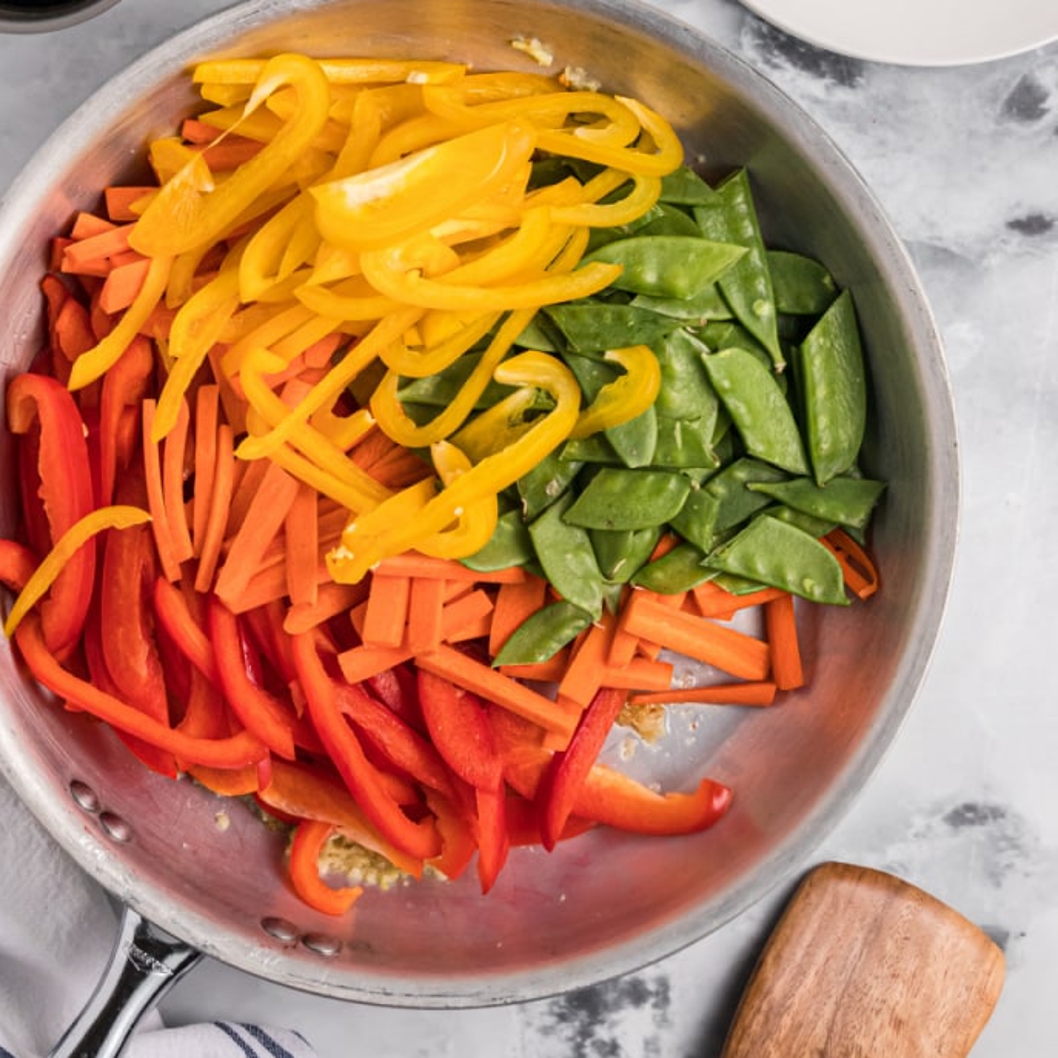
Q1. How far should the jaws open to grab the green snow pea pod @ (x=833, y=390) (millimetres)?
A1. 18 millimetres

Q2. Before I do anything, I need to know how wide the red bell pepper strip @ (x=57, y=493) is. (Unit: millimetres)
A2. 13 millimetres

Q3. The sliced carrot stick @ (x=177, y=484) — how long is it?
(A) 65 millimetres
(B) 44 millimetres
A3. B

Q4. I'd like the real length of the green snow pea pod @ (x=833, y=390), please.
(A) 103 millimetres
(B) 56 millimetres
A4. B

